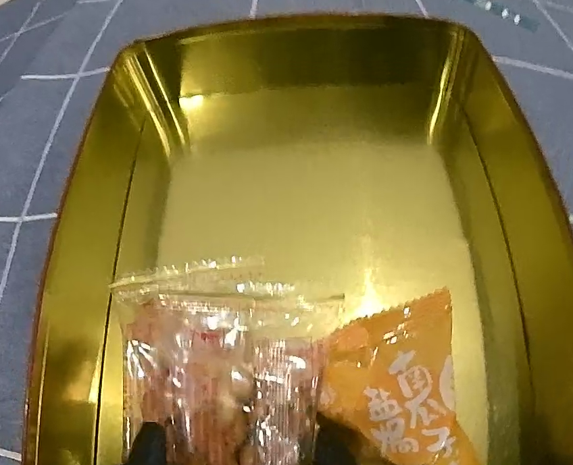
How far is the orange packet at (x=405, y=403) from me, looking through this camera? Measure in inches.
4.6
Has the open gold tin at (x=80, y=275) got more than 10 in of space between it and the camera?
No.
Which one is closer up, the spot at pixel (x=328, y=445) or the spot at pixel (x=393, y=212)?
spot at pixel (x=328, y=445)
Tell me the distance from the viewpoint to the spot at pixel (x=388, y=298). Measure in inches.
6.4
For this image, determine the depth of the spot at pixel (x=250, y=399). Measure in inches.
4.2
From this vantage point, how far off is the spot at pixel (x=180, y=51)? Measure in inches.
7.7
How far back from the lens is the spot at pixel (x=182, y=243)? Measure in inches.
7.1
